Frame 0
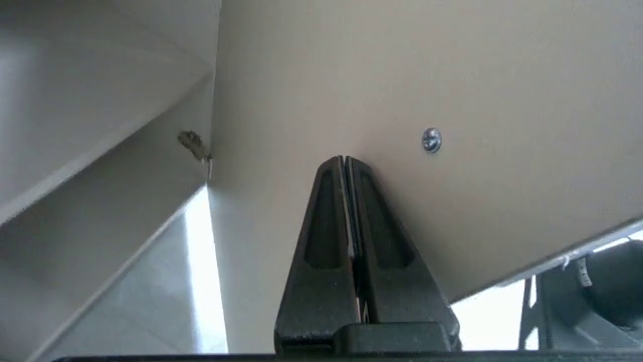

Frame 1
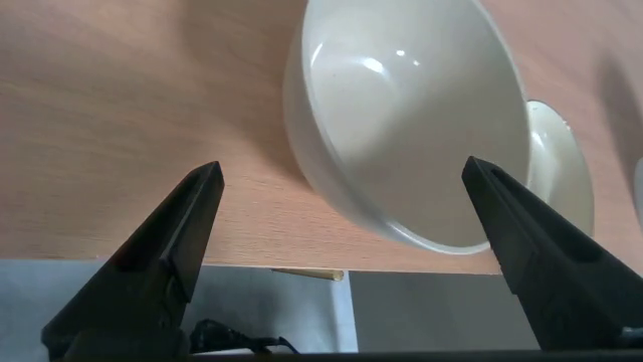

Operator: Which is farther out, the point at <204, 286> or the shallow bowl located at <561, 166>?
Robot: point at <204, 286>
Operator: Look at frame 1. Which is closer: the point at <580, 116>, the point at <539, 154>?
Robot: point at <539, 154>
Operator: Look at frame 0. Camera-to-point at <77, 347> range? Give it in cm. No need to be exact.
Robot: 57
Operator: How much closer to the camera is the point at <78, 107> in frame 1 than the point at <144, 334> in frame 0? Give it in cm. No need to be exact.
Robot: 49
